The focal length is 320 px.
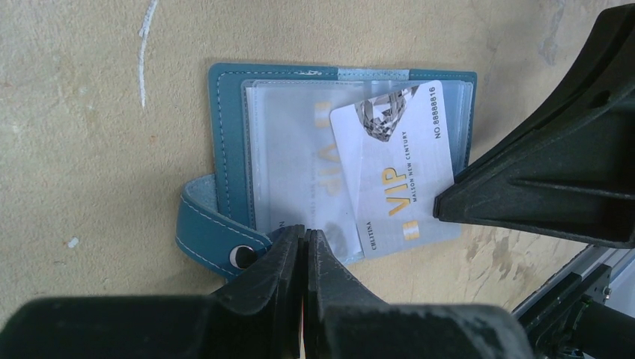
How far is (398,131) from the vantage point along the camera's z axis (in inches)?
6.26

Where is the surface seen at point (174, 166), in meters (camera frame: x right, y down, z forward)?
(-0.057, -0.006, 0.122)

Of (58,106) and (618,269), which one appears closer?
(58,106)

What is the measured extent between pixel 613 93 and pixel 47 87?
0.660 ft

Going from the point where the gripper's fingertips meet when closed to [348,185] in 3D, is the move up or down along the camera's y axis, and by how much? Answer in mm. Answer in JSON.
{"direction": "up", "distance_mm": 23}

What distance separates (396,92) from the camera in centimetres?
15.6

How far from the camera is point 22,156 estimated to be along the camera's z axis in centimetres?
9.8

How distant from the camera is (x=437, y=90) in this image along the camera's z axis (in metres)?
0.16

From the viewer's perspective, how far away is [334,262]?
10.0 cm

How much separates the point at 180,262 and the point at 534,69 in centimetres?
27.6

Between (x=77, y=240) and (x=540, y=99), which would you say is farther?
(x=540, y=99)

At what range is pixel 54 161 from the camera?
0.10m

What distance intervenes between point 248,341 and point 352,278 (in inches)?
1.85

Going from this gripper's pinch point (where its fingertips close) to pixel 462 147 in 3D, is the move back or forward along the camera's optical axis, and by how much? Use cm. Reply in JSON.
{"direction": "forward", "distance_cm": 5.0}

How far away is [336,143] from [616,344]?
419 mm

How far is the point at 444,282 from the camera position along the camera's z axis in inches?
9.61

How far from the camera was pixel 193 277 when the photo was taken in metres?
0.14

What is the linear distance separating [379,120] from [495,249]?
0.19m

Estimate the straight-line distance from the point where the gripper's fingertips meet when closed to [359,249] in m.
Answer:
0.04

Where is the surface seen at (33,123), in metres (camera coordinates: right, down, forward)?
(-0.089, -0.018, 0.098)

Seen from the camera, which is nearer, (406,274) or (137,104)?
(137,104)

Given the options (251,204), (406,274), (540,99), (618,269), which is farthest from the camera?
(618,269)

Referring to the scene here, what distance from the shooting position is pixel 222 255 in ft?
0.39

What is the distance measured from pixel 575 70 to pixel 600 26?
0.02 meters

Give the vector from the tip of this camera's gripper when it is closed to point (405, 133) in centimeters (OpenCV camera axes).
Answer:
(4.9, -4.9, 1.2)

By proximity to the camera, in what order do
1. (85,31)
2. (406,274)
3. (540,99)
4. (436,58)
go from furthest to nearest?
(540,99), (406,274), (436,58), (85,31)

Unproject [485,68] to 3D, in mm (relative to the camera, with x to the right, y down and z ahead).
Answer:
(108, -76, 212)
